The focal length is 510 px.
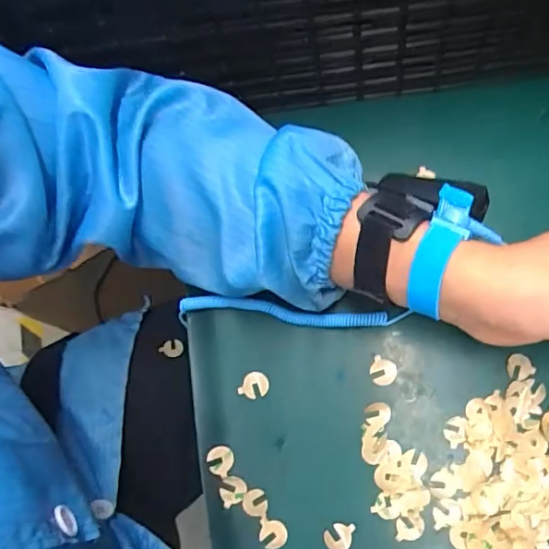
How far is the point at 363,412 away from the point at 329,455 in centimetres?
3.6

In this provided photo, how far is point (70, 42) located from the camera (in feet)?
1.11

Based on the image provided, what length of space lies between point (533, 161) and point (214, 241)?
24.9 centimetres

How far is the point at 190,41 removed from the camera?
34.4cm

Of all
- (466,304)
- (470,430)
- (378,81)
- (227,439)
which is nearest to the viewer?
(466,304)

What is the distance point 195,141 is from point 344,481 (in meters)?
0.23

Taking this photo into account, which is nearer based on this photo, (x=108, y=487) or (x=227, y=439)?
(x=227, y=439)

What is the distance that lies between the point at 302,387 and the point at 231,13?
23.3 cm

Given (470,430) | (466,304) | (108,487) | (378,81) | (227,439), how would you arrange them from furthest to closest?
(108,487)
(378,81)
(227,439)
(470,430)
(466,304)

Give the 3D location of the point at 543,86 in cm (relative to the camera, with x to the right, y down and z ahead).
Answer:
(20.2, -14.0, 36.5)

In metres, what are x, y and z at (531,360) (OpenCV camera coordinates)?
(0.177, 0.059, 0.321)

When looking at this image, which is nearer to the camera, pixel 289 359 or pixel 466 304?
pixel 466 304

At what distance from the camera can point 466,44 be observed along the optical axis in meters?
0.35

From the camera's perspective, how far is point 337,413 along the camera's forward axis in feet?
1.12

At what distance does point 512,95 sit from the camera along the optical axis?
0.37m

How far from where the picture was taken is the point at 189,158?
321mm

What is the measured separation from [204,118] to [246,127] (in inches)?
1.05

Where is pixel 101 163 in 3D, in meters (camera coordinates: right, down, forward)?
(-0.091, -0.059, 0.323)

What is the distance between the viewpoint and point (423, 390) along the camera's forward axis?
333mm

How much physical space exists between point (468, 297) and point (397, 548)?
0.562 ft

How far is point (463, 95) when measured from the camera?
0.38m

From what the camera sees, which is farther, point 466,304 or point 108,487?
point 108,487

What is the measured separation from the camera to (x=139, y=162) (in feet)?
1.08
